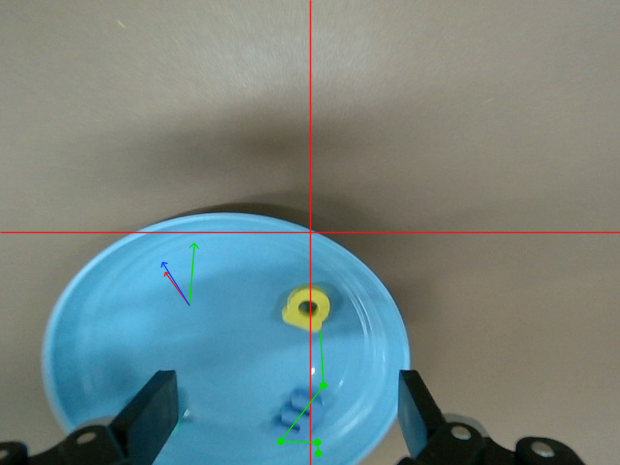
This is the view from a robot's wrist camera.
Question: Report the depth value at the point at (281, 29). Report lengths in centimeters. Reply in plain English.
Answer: The depth of the point at (281, 29) is 17.3cm.

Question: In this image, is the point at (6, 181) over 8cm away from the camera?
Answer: Yep

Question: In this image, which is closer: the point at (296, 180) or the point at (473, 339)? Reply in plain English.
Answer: When the point at (296, 180) and the point at (473, 339) are compared by distance to the camera, the closer is the point at (296, 180).

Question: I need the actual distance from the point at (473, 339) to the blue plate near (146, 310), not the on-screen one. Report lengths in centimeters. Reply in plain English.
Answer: As the crow flies, the point at (473, 339) to the blue plate near (146, 310) is 20.3cm.

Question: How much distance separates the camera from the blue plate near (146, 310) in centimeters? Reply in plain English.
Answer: Measured from the camera, the blue plate near (146, 310) is 21.2cm away.

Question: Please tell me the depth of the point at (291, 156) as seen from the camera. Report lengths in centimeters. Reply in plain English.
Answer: The camera sees the point at (291, 156) at a depth of 19.3cm.

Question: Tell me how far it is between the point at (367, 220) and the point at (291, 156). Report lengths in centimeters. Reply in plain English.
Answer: The vector from the point at (367, 220) to the point at (291, 156) has a length of 5.4cm.

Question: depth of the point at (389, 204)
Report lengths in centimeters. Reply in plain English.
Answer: The depth of the point at (389, 204) is 20.6cm.

